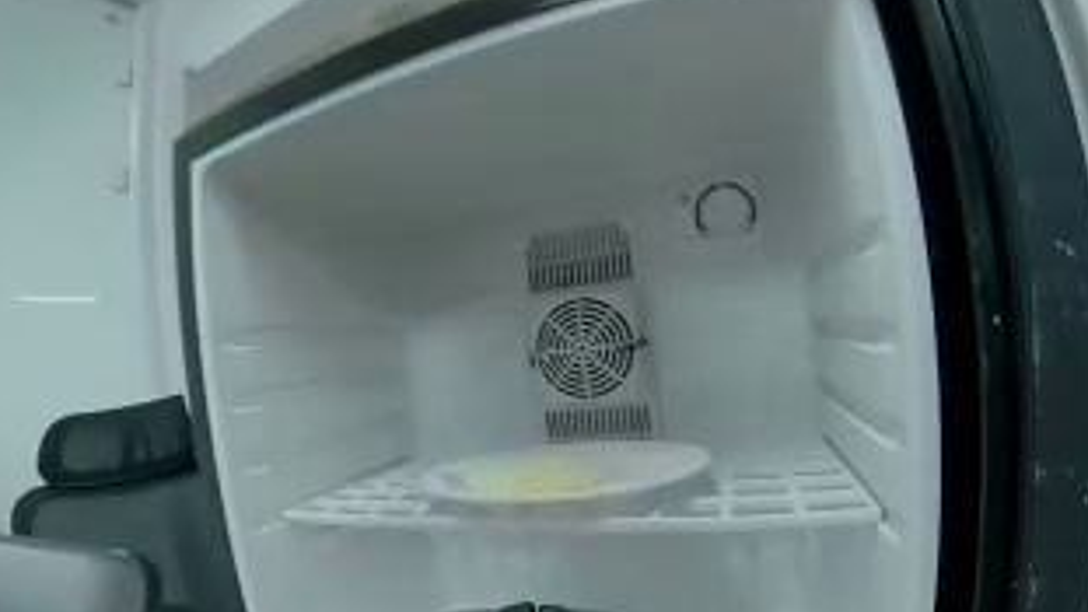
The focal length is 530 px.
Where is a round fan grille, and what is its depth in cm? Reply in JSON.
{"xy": [585, 344], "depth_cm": 41.8}
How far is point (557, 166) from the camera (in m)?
0.370
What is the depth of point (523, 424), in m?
0.449
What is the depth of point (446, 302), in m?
0.466
